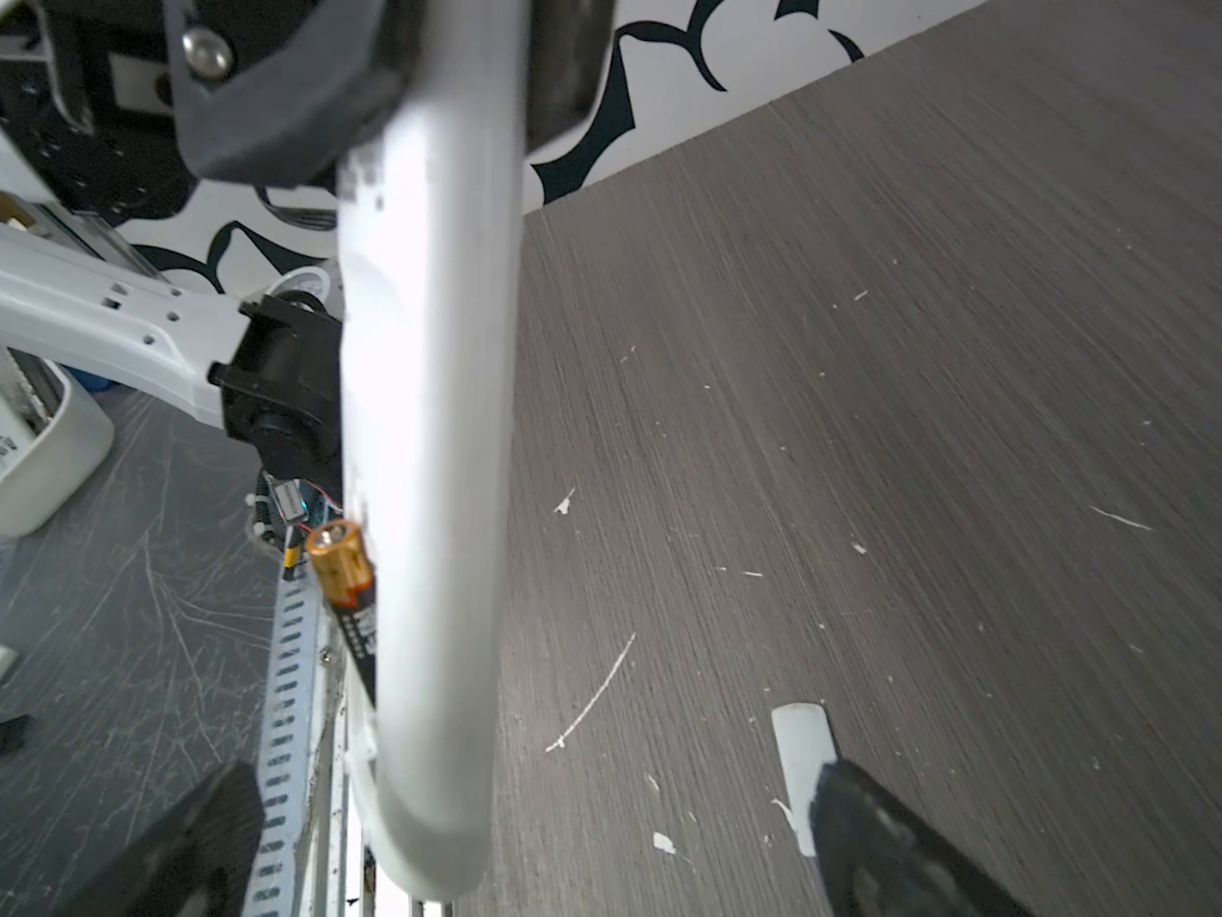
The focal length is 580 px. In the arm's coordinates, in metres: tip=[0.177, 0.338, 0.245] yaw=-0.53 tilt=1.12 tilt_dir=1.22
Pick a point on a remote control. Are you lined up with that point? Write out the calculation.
Remote control: at (432, 473)
Spot straight below the gripper: (697, 859)
Gap right in the image ≈ -0.001 m
Gap up in the image ≈ 0.034 m
Image right, in the arm's axes = (cos(yaw), sin(yaw)) = (cos(-0.53), sin(-0.53)) = (0.863, -0.506)
Image up, in the arm's axes = (-sin(yaw), cos(yaw)) = (0.506, 0.863)
Move = gap right × image right + gap up × image up = -0.001 × (0.863, -0.506) + 0.034 × (0.506, 0.863) = (0.016, 0.030) m
Target = tip + move = (0.177, 0.338) + (0.016, 0.030) = (0.193, 0.368) m
Distance to move = √(0.016² + 0.030²) = 0.034 m
Lined up (within 0.02 m)? 0.034 ≥ 0.02, so no
